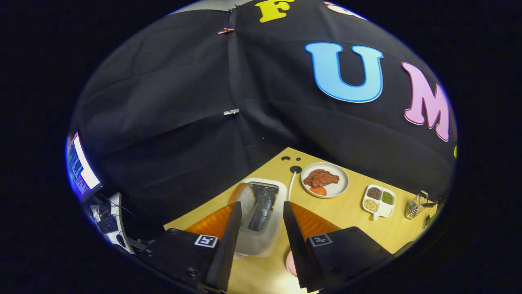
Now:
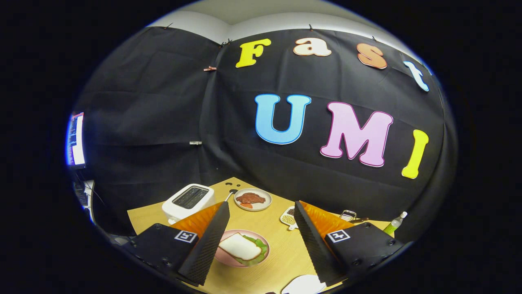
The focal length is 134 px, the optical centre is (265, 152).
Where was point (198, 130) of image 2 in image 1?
[232, 96]
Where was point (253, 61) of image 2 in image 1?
[282, 14]
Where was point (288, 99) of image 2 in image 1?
[354, 49]
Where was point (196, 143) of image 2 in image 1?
[233, 112]
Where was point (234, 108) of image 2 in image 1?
[276, 61]
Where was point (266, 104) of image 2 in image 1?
[324, 54]
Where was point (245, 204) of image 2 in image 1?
[317, 189]
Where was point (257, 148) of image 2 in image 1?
[320, 107]
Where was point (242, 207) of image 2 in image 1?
[313, 194]
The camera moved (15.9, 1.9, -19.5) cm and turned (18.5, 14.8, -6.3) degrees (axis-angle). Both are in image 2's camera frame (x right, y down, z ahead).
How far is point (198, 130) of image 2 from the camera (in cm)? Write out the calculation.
Match in image 1: (232, 96)
Lens distortion: too large to triangulate
Estimated depth ≈ 96.1 cm
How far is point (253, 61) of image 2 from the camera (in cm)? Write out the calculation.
Match in image 1: (282, 14)
Lens distortion: too large to triangulate
Estimated depth ≈ 71.3 cm
